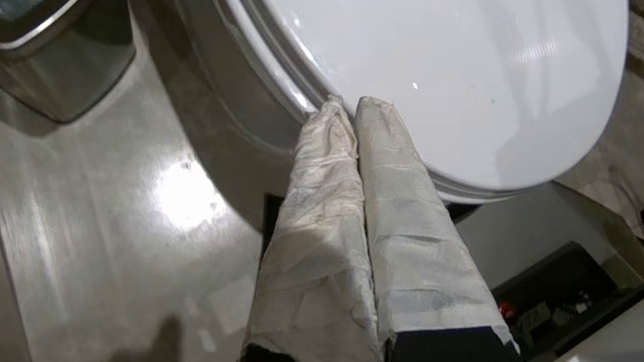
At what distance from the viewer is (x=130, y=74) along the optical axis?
792mm

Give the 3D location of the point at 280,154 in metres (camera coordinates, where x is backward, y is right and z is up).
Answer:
(-0.831, -0.065, 0.041)

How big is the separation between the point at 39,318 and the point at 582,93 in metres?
0.685

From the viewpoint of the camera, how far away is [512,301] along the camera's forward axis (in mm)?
632

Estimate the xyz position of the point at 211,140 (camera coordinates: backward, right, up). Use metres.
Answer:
(-0.817, -0.168, 0.062)

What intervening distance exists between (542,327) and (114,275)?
1.799ft

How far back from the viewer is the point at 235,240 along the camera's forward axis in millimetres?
808

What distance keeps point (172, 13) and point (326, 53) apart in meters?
0.518

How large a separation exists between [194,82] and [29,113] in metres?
0.236

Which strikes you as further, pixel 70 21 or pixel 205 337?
pixel 205 337

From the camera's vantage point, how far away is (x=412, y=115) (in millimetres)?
409

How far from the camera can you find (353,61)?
1.313ft

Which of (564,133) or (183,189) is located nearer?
(564,133)

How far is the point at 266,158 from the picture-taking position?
83.7cm

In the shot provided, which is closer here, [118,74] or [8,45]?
[8,45]

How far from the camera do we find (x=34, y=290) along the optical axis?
0.710 meters

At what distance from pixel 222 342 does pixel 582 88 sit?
0.571 m

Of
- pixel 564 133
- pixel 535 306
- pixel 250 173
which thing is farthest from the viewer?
pixel 250 173

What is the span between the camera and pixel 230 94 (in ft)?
2.656

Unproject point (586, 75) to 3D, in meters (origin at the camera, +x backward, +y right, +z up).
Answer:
(-0.454, 0.217, 0.088)

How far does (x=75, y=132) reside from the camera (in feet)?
2.479

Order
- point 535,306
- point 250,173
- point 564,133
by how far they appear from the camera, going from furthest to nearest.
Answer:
point 250,173 > point 535,306 > point 564,133

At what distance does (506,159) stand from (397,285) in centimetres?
36.8
